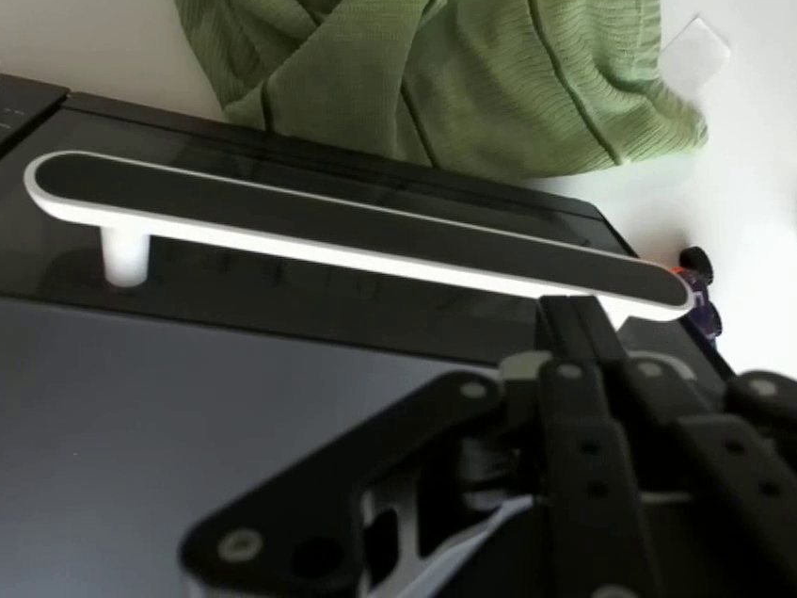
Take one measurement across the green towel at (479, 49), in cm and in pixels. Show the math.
Actual size ≈ 24.6 cm
Edges: (194, 49), (659, 49)
Size in pixels = 659 - 194 = 465 px
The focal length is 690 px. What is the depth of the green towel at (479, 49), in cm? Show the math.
Distance from the camera = focal length × actual size / size in pixels = 690 × 24.6 / 465 = 36.5 cm
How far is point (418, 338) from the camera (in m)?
0.239
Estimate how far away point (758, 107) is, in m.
0.441
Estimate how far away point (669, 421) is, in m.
0.106
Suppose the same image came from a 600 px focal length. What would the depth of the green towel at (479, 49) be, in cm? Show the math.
Distance from the camera = focal length × actual size / size in pixels = 600 × 24.6 / 465 = 31.7 cm
